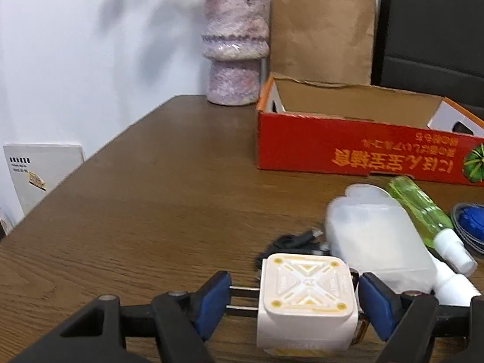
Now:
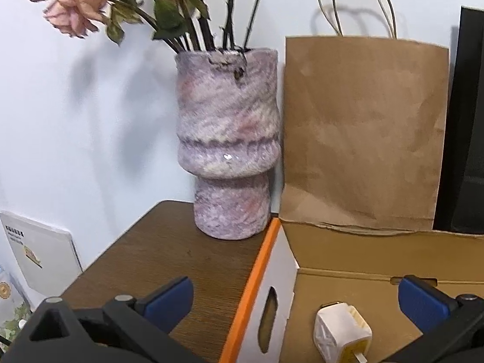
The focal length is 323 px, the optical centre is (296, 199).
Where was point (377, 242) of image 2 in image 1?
[332, 92]
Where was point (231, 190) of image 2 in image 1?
[238, 70]
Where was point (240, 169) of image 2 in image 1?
[246, 54]
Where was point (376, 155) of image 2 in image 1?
[329, 48]
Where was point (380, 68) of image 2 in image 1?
out of view
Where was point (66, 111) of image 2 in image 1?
[93, 38]
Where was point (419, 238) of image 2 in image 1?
[358, 90]
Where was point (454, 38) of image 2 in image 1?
out of view
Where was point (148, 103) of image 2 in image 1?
[169, 26]
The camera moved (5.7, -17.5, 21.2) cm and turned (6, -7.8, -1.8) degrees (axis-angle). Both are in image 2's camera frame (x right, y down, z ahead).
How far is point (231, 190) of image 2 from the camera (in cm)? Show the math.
Same point in image 1: (238, 70)
Lens distortion: too large to triangulate
Depth ≈ 39.4 cm
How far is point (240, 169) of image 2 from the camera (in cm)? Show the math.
Same point in image 1: (246, 54)
Lens distortion: too large to triangulate
Depth ≈ 36.4 cm
